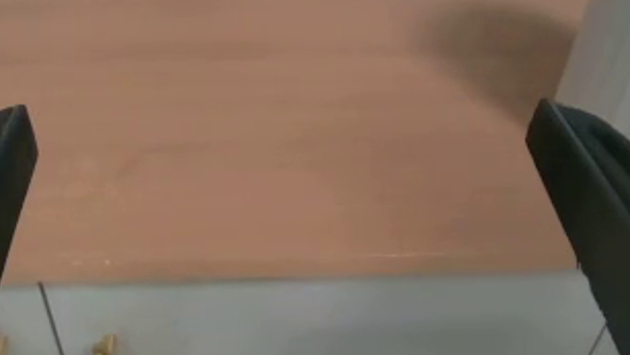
Q: How far back from the lens is the spot at [378, 232]? Use m.
A: 0.435 metres.
Q: Which of these is closer to the viewer: the spot at [503, 202] or the desk at [198, 44]?
A: The spot at [503, 202].
Q: Which is the more faraway one, the spot at [497, 280] or the spot at [11, 50]?
A: The spot at [11, 50].
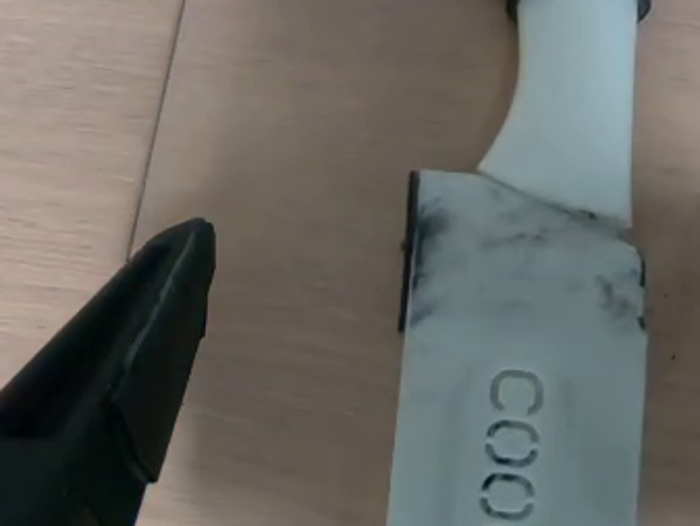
Q: How far back from the lens is the knife at [522, 398]? Use m.
A: 0.115 metres.
Q: Which of these is closer to the viewer: the spot at [196, 329] or the spot at [354, 177]?
A: The spot at [196, 329].
